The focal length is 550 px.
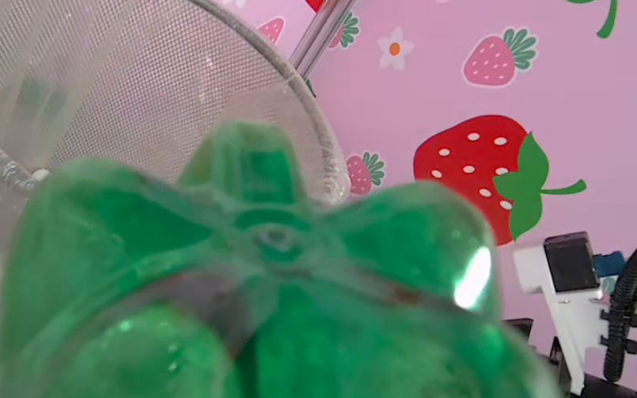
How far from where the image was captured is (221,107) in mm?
454

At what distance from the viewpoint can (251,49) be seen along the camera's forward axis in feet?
1.42

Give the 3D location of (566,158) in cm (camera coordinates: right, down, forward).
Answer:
(30.2, -4.9, 75.3)

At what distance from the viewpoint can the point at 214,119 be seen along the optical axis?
0.46 metres

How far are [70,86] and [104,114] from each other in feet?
0.13

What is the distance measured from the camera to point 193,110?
1.518 feet

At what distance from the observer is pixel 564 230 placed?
76.7 cm

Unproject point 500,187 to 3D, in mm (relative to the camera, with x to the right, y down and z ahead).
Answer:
(240, -16, 810)

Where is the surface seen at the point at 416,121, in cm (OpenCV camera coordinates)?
(14.2, -11.2, 87.3)

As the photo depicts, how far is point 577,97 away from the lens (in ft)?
2.42

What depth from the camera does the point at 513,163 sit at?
794 millimetres

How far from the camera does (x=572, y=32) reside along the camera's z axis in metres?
0.73

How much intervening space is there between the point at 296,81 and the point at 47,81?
0.20m

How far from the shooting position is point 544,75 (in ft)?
2.48

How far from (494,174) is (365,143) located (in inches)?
8.40
